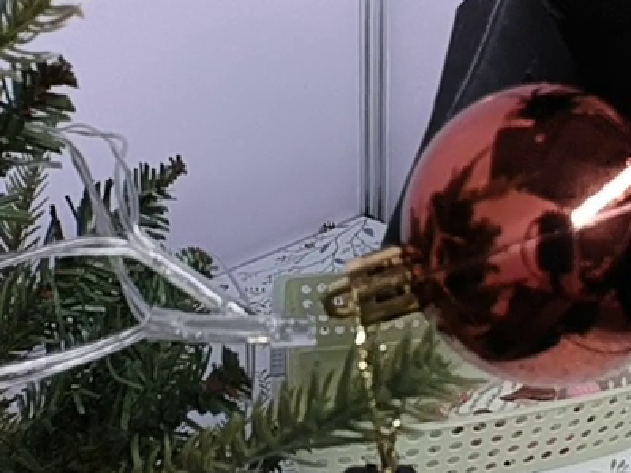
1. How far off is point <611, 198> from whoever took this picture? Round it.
6 cm
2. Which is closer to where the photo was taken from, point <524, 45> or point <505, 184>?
point <505, 184>
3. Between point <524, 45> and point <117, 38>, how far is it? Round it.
53 cm
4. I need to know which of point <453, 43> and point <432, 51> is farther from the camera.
point <432, 51>
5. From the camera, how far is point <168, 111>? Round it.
60 cm
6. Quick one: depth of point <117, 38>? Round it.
53 cm
